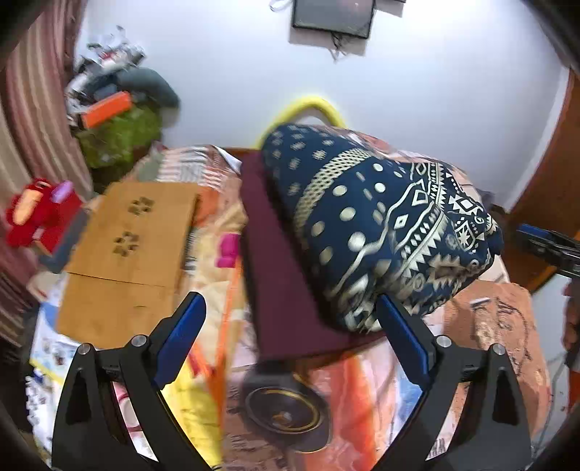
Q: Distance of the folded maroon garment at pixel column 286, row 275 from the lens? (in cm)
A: 15.3
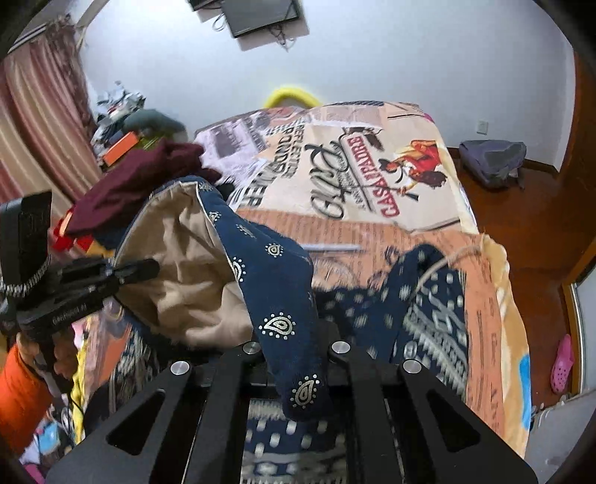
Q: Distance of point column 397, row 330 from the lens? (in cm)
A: 17.0
